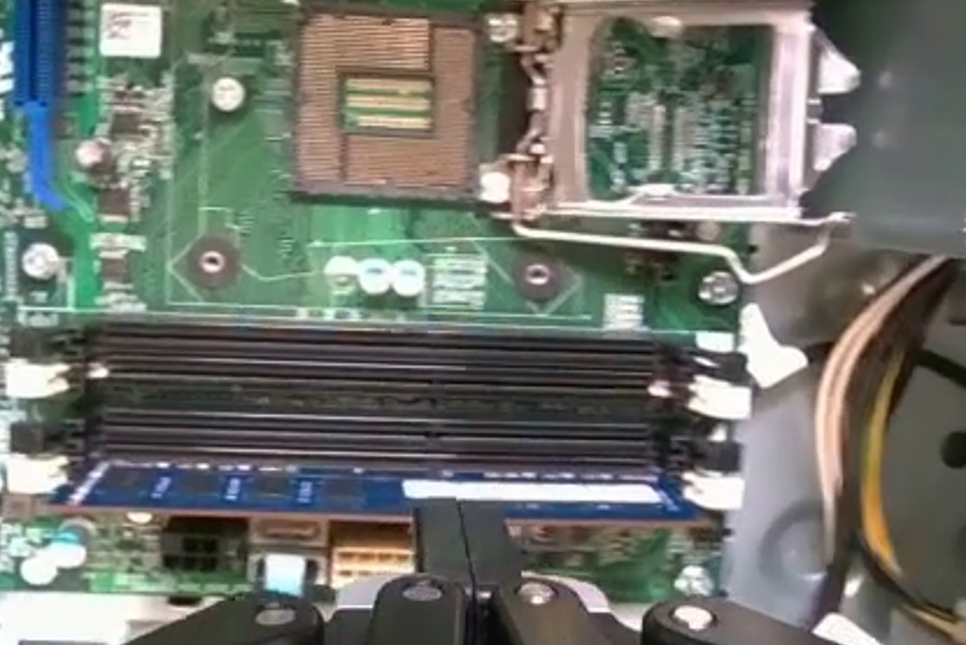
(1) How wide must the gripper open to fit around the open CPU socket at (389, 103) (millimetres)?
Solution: 40
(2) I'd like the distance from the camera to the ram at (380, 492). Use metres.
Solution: 0.197
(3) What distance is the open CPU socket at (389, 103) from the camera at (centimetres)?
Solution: 20.8
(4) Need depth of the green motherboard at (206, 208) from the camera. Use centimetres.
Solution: 21.0
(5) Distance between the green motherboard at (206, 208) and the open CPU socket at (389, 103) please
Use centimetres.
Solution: 4.8
